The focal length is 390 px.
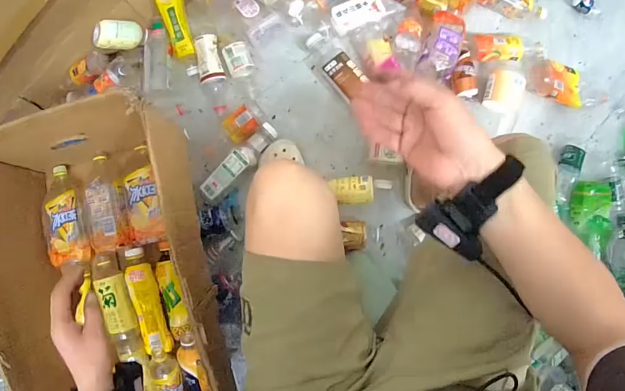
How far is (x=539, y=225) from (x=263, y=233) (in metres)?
0.26

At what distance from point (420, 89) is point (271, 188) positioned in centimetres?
17.3

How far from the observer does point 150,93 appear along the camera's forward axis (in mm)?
789

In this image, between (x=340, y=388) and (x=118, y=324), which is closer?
(x=340, y=388)

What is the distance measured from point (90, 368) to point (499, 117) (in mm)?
846

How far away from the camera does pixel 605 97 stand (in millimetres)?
803

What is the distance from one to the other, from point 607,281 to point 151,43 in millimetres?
934

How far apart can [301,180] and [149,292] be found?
0.46m

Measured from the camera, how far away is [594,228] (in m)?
0.72

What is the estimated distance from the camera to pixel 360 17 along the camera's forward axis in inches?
30.04

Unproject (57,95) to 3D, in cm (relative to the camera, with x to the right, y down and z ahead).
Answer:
(-60.4, -24.4, 74.7)

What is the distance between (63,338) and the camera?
0.32 meters

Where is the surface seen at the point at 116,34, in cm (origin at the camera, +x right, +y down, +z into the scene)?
(-42.9, -35.6, 71.0)

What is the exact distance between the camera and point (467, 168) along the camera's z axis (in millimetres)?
302

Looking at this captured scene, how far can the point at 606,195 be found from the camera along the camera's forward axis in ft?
2.55

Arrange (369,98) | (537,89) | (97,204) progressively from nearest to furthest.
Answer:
(369,98) → (97,204) → (537,89)

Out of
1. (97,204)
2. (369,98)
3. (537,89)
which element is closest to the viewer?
(369,98)

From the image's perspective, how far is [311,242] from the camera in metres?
0.38

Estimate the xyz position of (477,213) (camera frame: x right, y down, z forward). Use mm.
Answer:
(139, 14, 302)

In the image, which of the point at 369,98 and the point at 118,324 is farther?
the point at 118,324

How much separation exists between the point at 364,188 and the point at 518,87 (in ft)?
1.36

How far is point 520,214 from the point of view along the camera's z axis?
0.28 m
